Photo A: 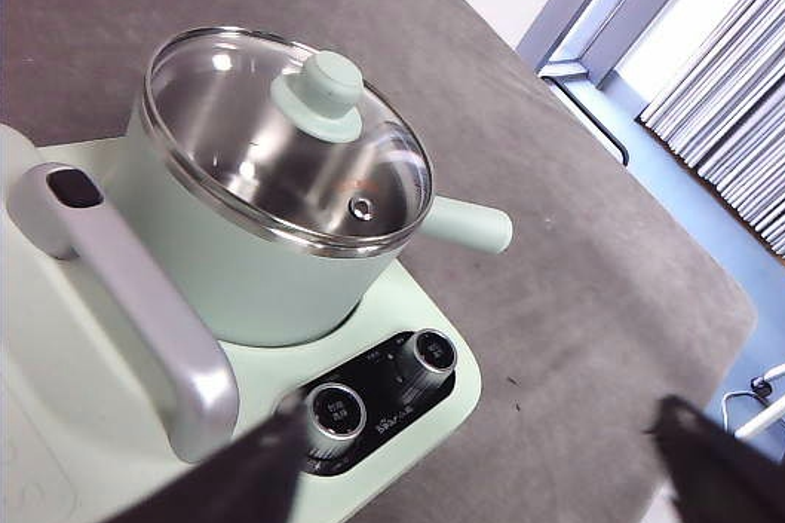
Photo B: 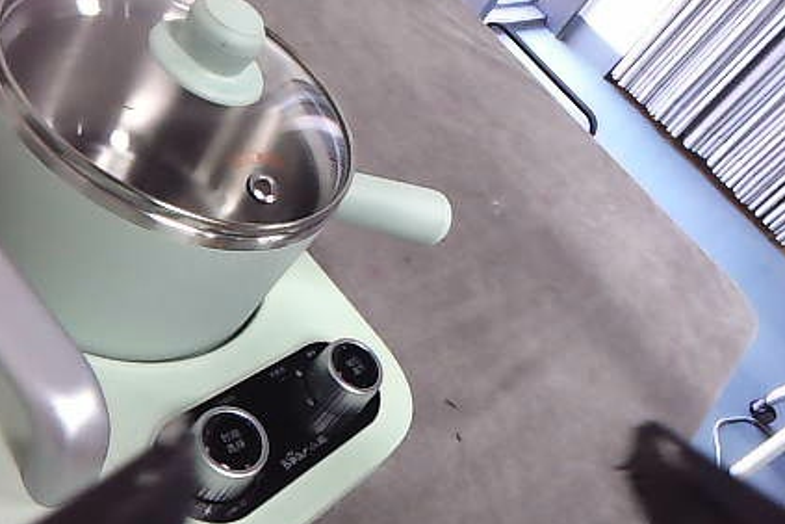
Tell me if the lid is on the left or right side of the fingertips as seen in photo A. left
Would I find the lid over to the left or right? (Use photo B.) left
